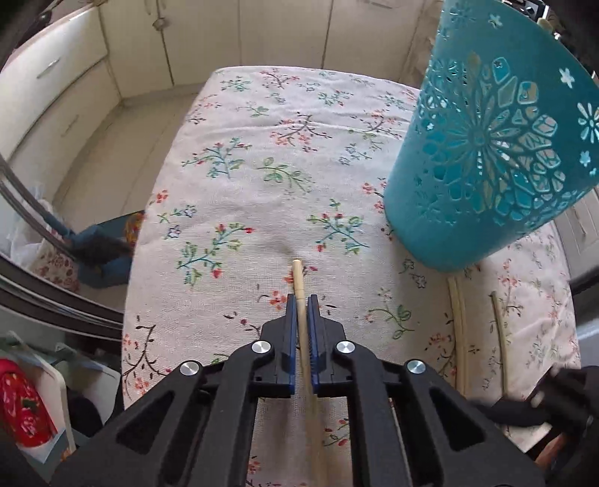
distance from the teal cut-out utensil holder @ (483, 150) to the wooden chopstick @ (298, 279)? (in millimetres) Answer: about 117 mm
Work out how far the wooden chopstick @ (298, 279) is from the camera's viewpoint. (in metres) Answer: about 0.133 m
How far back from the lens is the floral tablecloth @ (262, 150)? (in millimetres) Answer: about 177 mm
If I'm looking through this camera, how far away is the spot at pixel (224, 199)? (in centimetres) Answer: about 15.4 cm
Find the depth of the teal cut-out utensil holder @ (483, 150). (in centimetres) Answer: about 6.6 cm
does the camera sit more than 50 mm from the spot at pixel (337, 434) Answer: yes
